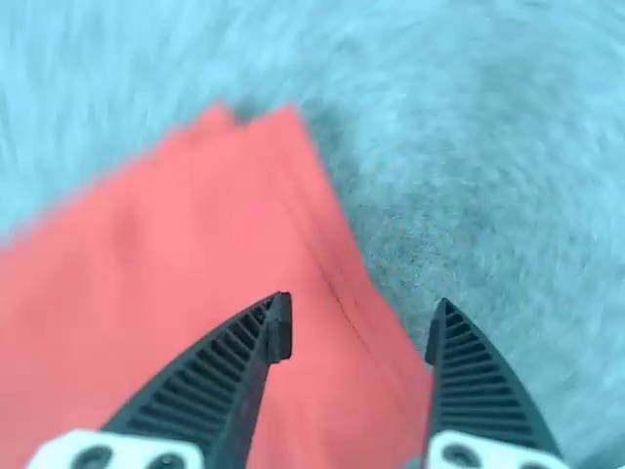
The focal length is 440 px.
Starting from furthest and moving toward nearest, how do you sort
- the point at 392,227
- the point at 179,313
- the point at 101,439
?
the point at 392,227, the point at 179,313, the point at 101,439

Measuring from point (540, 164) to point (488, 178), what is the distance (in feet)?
0.090

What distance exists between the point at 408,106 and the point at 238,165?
0.266 feet

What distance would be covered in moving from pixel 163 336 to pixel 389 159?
0.121m

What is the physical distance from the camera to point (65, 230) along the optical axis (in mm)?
177

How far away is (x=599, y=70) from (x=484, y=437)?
0.208 m

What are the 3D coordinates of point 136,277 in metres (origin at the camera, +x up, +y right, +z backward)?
(-0.017, -0.075, -0.178)

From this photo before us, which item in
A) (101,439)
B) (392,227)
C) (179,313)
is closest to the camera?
(101,439)

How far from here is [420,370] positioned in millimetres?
198

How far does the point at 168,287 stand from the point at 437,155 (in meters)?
0.131

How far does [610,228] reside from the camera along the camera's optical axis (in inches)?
8.47

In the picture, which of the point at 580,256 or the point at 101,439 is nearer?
the point at 101,439

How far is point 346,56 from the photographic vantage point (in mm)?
196

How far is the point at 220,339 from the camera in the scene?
0.108m

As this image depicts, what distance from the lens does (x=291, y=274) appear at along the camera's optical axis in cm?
19.1

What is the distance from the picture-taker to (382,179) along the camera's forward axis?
198 mm

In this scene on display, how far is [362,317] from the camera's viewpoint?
0.642 ft

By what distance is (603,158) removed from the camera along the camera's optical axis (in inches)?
8.47

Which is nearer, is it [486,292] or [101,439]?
[101,439]

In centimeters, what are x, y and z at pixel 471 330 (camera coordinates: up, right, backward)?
(-2.4, 3.7, -11.1)

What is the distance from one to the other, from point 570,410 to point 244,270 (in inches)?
6.60

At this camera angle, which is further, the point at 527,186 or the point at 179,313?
the point at 527,186

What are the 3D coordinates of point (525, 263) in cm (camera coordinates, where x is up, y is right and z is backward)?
(-1.3, 9.6, -20.7)
